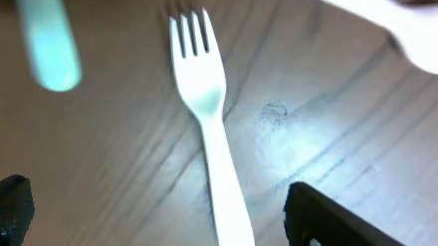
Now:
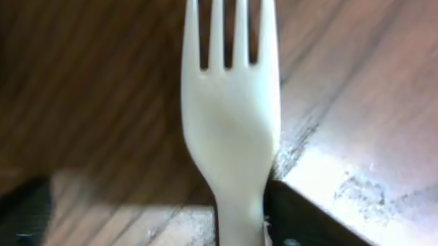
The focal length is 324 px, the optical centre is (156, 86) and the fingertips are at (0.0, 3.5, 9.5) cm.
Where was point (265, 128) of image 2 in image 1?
[218, 83]
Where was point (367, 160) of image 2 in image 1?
[274, 93]
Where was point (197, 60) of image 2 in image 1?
[180, 53]
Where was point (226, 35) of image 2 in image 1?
[192, 40]
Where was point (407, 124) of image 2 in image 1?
[291, 72]
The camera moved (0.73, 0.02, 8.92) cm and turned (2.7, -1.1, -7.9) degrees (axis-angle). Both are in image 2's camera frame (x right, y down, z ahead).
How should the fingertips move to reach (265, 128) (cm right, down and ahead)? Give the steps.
In image 1: (218, 83)
Lens distortion: small
Without the rotation = (218, 83) rotated by (-2.7, 1.1, 7.9) degrees = (223, 107)
Shift in x = 223 - 265 = -42 px
Pixels from centre = 223 - 156 = 67 px
Depth = (focal length * move right - pixels from centre * move ahead) / shift = (324 * 0.73 - 67 * 8.92) / (-42) = (236.52 - 597.64) / (-42) = -361.12 / (-42) = 8.6 cm
Right of the camera = (x - centre x) * depth / focal length = (265 - 156) * 8.6 / 324 = 2.9 cm
Down from the camera = (y - centre y) * depth / focal length = (128 - 86) * 8.6 / 324 = 1.1 cm
From the fingertips = (right, down, depth) - fingertips = (2.9, 1.1, 8.6) - (0.0, 3.5, 9.5) = (2.9, -2.4, -0.9) cm
Between the fingers? no
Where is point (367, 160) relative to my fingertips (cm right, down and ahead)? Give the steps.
In image 1: (274, 93)
Lens distortion: small
Without the rotation = (274, 93) rotated by (-2.7, 1.1, 7.9) degrees = (278, 125)
Shift in x = 278 - 367 = -89 px
Pixels from centre = 278 - 156 = 122 px
Depth = (focal length * move right - pixels from centre * move ahead) / shift = (324 * 0.73 - 122 * 8.92) / (-89) = (236.52 - 1088.24) / (-89) = -851.72 / (-89) = 9.6 cm
Right of the camera = (x - centre x) * depth / focal length = (367 - 156) * 9.6 / 324 = 6.3 cm
Down from the camera = (y - centre y) * depth / focal length = (160 - 86) * 9.6 / 324 = 2.2 cm
From the fingertips = (right, down, depth) - fingertips = (6.3, 2.2, 9.6) - (0.0, 3.5, 9.5) = (6.3, -1.3, 0.1) cm
Between the fingers? no
